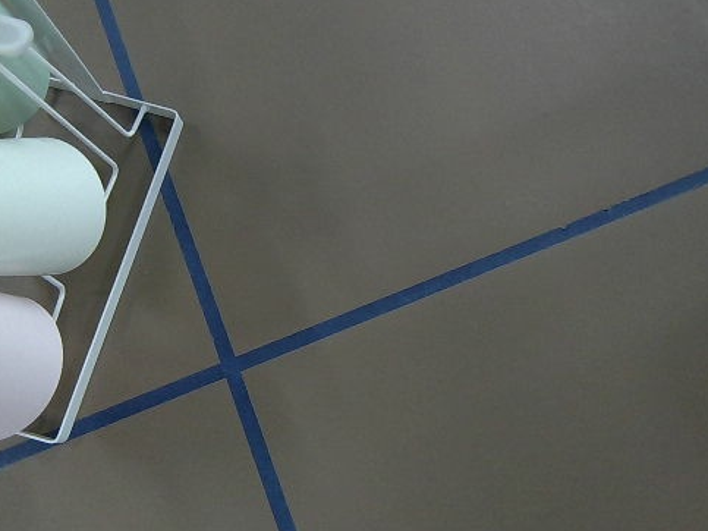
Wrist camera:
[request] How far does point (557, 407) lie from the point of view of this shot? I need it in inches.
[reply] about 16.8 inches
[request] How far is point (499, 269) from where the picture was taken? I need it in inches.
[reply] about 17.5 inches
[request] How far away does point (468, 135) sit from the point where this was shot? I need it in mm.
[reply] about 466 millimeters
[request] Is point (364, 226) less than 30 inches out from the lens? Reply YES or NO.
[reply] YES
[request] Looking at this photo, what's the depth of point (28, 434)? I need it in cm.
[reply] about 41.4 centimeters
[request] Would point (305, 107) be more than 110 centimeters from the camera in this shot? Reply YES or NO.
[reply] NO
